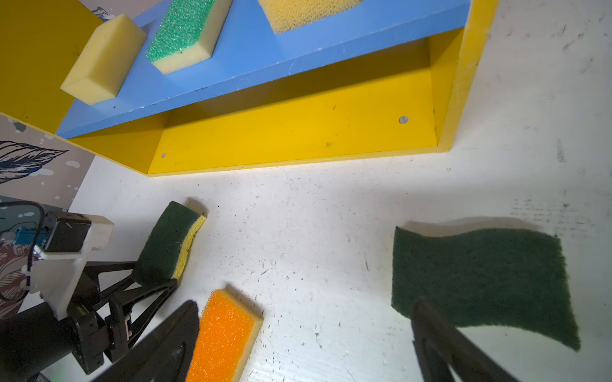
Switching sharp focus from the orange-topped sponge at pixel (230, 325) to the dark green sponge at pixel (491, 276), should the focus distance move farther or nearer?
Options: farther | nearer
nearer
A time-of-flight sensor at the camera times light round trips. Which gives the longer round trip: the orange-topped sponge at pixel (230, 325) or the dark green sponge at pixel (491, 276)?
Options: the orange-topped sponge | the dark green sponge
the orange-topped sponge
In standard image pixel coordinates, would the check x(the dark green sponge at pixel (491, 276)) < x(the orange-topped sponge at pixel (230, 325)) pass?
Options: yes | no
no
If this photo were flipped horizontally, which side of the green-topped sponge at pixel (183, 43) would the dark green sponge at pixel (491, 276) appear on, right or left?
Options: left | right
left
